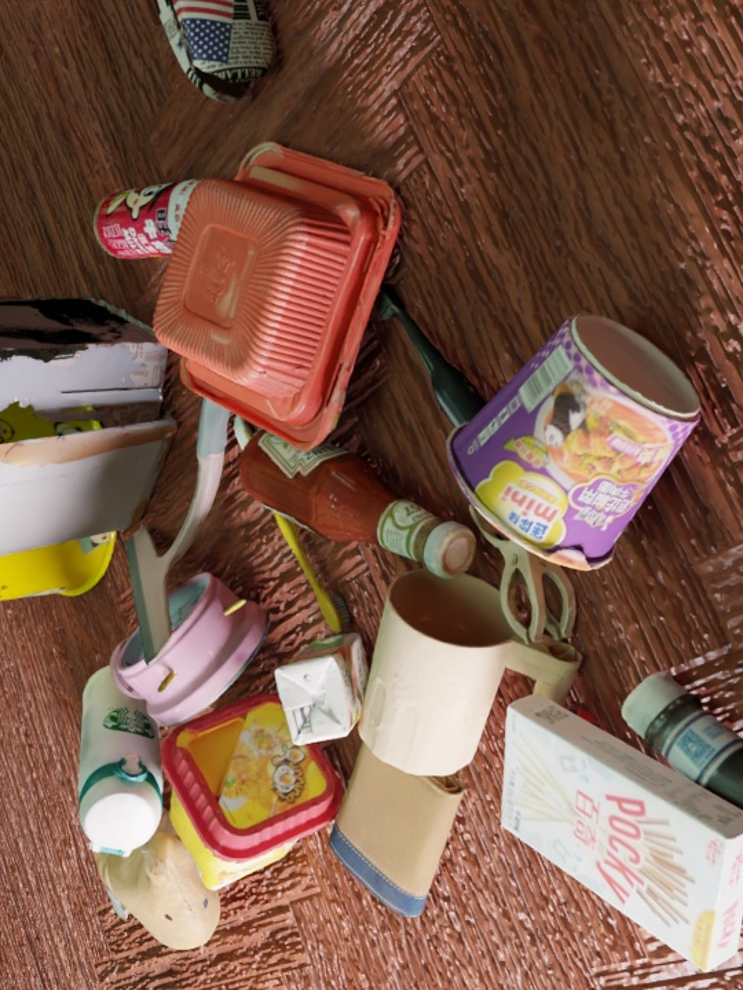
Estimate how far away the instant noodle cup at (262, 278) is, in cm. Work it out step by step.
Opposite edges: (314, 155), (232, 413)
True size ~ 18.2 cm
Size in the image = sqrt((314 - 232)**2 + (413 - 155)**2) = 271 px
Focal length ~ 1260 px
Distance from the camera = focal length * true size / size in the image = 1260 * 18.2 / 271 = 84.6 cm
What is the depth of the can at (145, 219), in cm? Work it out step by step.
Opposite edges: (102, 248), (198, 180)
True size ~ 9.0 cm
Size in the image = sqrt((198 - 102)**2 + (248 - 180)**2) = 118 px
Distance from the camera = focal length * true size / size in the image = 1260 * 9.0 / 118 = 96.1 cm
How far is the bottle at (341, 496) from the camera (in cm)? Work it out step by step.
Opposite edges: (234, 436), (474, 556)
True size ~ 17.7 cm
Size in the image = sqrt((474 - 234)**2 + (556 - 436)**2) = 268 px
Distance from the camera = focal length * true size / size in the image = 1260 * 17.7 / 268 = 83.2 cm
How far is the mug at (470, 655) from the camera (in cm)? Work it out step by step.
Opposite edges: (368, 673), (573, 673)
True size ~ 12.7 cm
Size in the image = 573 - 368 = 205 px
Distance from the camera = focal length * true size / size in the image = 1260 * 12.7 / 205 = 78.1 cm
